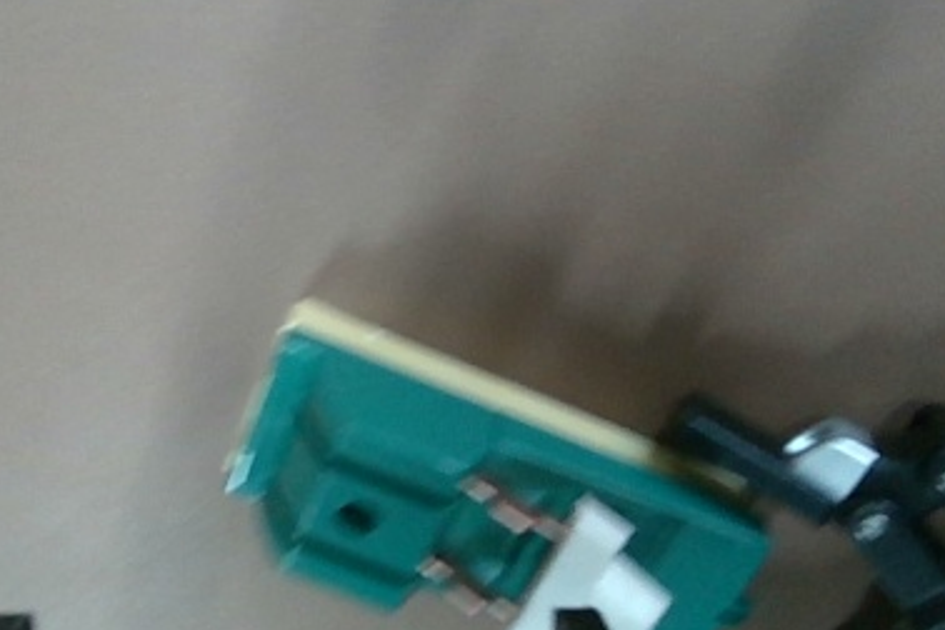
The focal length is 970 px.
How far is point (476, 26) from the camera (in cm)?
20.7
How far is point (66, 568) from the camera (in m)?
0.268
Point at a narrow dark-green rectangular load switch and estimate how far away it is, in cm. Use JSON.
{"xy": [403, 471], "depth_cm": 19.6}
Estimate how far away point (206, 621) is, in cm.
26.8
